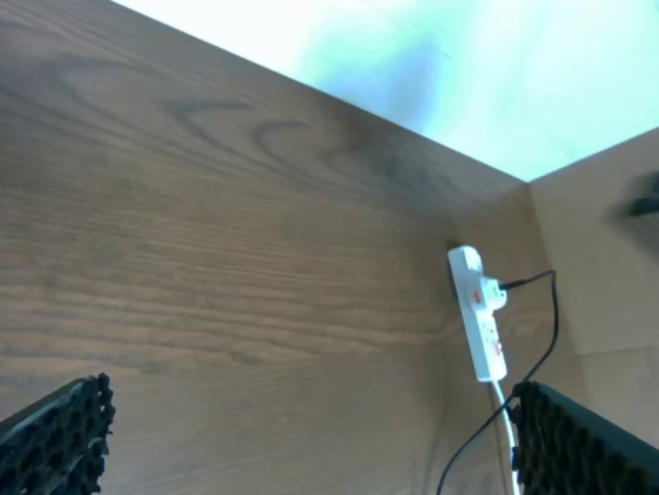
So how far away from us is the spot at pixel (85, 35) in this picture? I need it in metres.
0.395 metres
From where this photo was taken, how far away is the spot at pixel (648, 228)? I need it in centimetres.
33.9 centimetres
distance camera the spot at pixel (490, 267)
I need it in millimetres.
824 millimetres
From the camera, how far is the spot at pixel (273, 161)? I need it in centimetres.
51.4 centimetres
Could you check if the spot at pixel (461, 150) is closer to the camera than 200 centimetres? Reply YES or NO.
YES
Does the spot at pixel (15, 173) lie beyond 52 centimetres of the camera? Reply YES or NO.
NO
